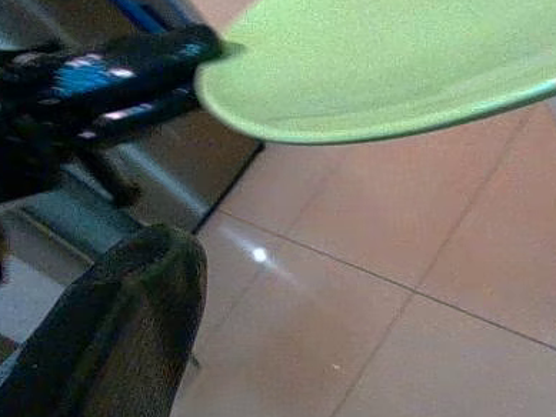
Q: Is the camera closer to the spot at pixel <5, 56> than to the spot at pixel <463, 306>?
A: Yes
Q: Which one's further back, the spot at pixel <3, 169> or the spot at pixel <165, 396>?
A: The spot at pixel <3, 169>
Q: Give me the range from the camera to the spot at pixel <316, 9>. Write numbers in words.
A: Twenty-two centimetres
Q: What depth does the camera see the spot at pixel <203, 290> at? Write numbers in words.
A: Ten centimetres
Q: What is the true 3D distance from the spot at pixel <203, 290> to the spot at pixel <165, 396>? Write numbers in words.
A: Two centimetres
